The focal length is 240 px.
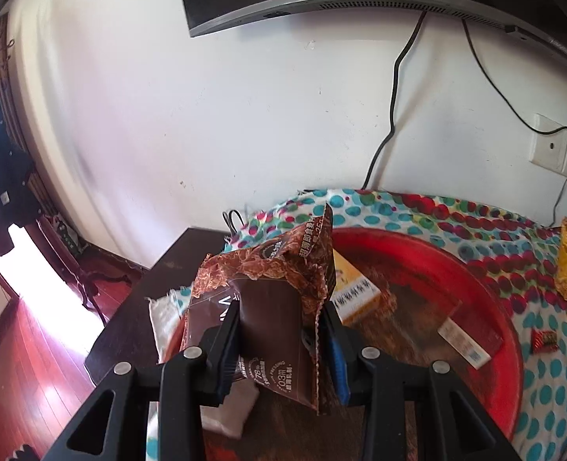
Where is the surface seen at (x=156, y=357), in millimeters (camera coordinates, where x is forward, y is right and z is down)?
(355, -235, 231)

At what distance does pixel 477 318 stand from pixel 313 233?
18.9 cm

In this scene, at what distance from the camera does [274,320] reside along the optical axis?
3.71 inches

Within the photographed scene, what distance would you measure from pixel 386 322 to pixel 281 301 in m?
0.167

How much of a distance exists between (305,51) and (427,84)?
0.184 m

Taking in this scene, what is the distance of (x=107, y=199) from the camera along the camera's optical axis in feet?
2.750

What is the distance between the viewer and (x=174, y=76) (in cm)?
38.9

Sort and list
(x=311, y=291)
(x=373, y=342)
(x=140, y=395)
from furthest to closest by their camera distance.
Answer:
(x=373, y=342), (x=311, y=291), (x=140, y=395)

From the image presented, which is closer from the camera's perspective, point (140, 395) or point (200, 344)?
point (140, 395)

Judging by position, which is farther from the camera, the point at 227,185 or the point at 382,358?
the point at 227,185

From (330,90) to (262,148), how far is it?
16.9 cm

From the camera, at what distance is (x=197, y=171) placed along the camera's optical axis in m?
0.532

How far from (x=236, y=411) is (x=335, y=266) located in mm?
167

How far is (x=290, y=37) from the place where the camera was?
0.920ft

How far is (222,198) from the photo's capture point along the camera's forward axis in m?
0.556

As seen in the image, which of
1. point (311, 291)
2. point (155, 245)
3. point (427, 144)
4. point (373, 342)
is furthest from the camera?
point (155, 245)

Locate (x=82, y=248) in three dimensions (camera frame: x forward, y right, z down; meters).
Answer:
(1.480, -1.664, 0.129)

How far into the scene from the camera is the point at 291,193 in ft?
1.536

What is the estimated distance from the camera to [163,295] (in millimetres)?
475

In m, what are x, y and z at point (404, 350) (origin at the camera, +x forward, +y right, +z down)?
(0.186, 0.114, 0.111)

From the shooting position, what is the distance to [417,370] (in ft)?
0.215

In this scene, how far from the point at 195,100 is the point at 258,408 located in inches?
19.93

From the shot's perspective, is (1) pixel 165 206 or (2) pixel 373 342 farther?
(1) pixel 165 206
